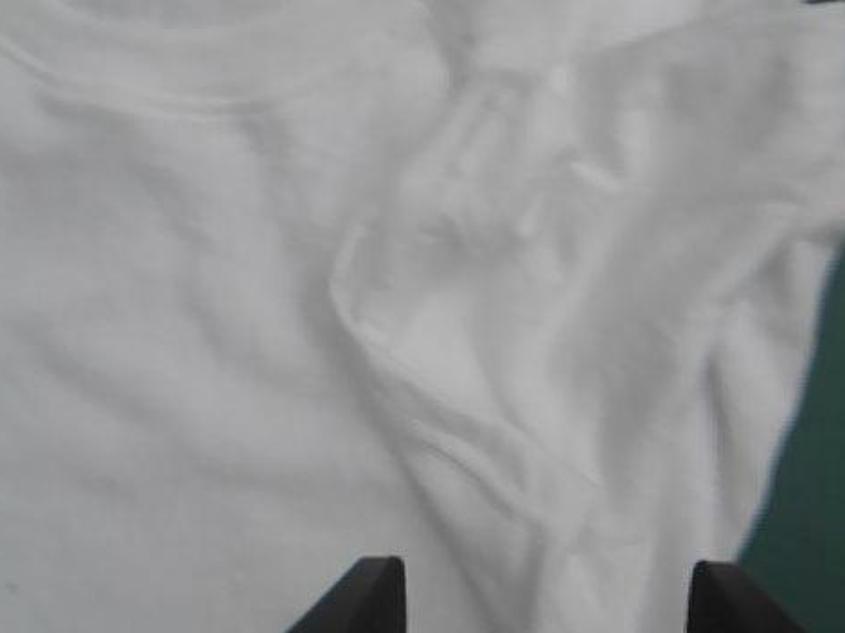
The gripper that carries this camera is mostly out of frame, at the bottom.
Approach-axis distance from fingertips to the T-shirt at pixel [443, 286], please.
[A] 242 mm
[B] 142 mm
[B] 142 mm
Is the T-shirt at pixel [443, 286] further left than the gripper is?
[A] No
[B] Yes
[B] Yes
